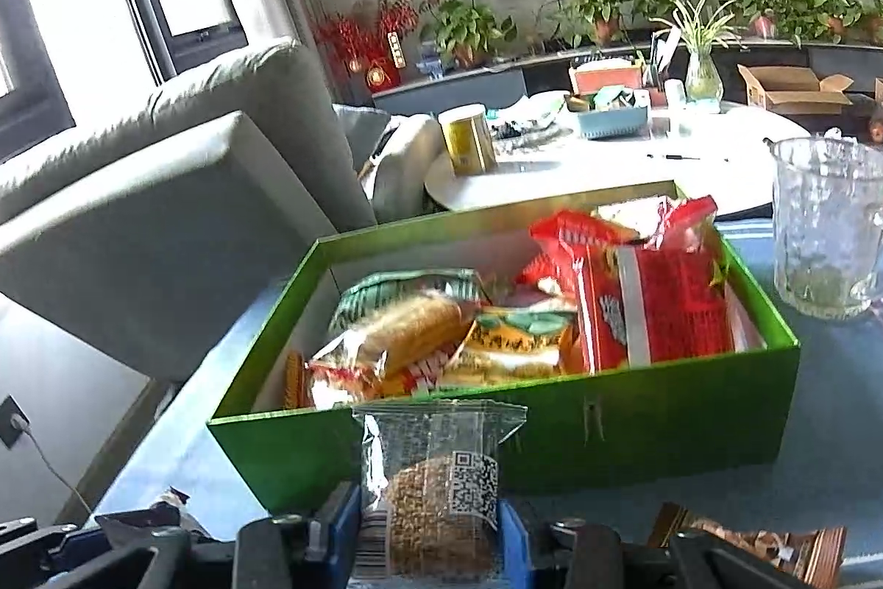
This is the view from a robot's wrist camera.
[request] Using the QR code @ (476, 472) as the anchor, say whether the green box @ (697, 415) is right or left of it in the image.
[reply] Right
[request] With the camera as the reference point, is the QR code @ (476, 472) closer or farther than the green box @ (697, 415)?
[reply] Closer
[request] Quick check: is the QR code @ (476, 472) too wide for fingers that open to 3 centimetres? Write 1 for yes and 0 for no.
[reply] 0
